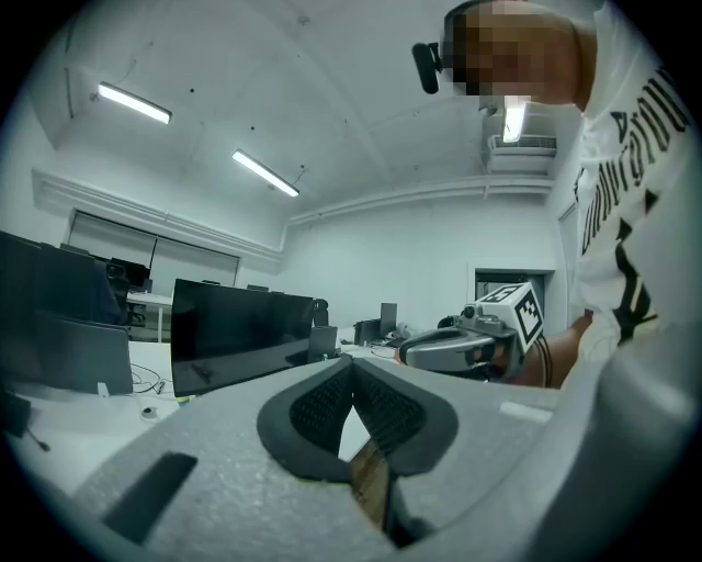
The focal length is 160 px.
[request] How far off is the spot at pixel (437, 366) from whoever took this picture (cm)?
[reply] 14.9
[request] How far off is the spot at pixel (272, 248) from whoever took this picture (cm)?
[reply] 352.1
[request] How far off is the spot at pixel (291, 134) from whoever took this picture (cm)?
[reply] 194.4
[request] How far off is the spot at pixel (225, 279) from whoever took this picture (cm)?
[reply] 317.2
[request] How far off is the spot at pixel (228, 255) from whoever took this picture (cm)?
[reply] 319.8
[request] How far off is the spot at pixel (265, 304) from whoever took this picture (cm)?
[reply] 60.6
